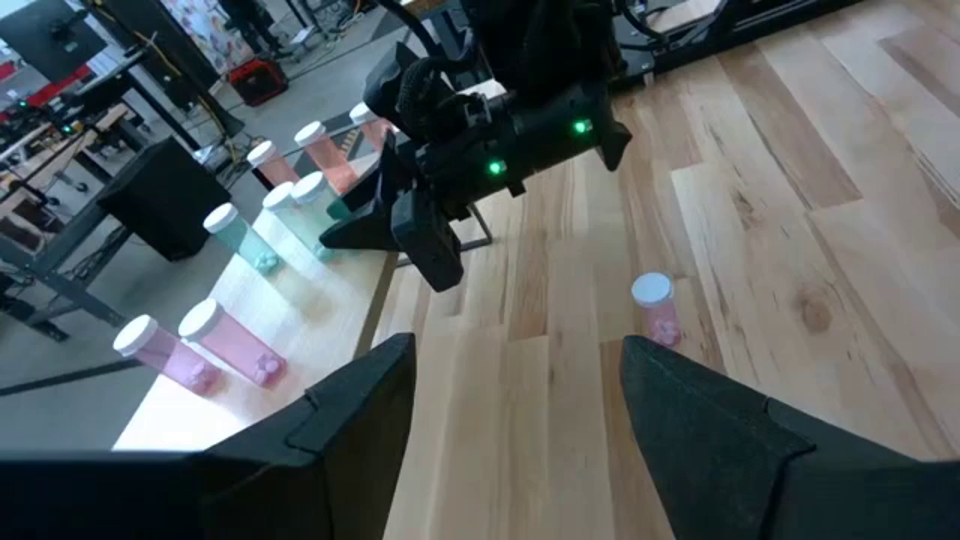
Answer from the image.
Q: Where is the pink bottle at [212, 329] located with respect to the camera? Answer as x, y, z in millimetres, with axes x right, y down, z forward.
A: (-157, 32, 279)
